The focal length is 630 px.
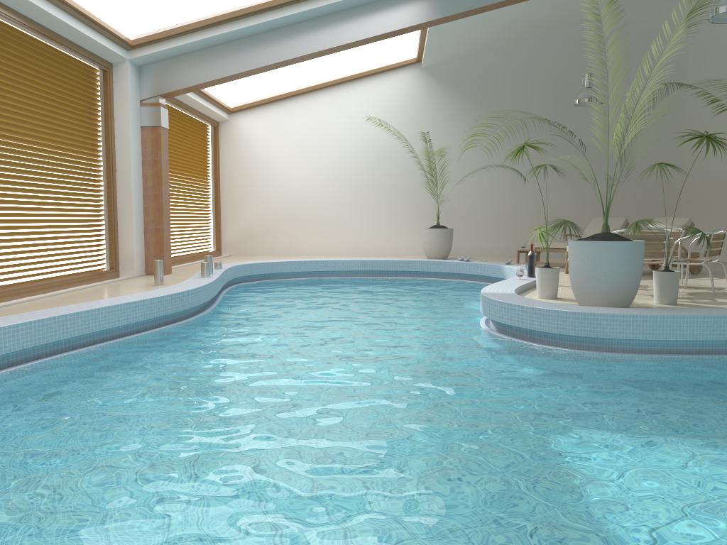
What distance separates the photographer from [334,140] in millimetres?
14040

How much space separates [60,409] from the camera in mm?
3633

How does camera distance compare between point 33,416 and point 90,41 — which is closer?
point 33,416

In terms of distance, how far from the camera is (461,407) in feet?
12.0

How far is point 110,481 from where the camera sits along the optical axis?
8.67 ft

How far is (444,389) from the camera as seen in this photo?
405 cm

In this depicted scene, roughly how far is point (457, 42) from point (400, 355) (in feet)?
29.9

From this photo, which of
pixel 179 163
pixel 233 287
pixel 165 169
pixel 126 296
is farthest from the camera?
pixel 179 163

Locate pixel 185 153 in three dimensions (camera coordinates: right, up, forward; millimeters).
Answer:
(-3567, 2385, 12627)

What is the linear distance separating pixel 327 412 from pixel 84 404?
1.47 m

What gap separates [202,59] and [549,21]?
7.18 meters

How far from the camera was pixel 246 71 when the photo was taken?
910 cm

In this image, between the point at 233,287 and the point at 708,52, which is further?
the point at 708,52

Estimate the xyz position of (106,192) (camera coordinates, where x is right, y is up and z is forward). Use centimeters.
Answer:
(-366, 114, 897)

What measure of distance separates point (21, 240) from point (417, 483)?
6.24 m

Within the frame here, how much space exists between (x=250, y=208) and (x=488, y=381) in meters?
10.8

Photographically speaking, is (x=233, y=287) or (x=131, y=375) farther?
(x=233, y=287)

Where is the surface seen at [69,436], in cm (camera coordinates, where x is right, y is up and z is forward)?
(-148, -83, 318)

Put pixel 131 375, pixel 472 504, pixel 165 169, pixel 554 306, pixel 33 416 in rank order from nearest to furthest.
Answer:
pixel 472 504 < pixel 33 416 < pixel 131 375 < pixel 554 306 < pixel 165 169

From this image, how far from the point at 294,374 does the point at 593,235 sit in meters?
3.15

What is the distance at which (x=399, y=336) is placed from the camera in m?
5.89

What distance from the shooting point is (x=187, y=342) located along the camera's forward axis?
5.62 metres

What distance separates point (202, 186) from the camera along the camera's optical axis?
538 inches
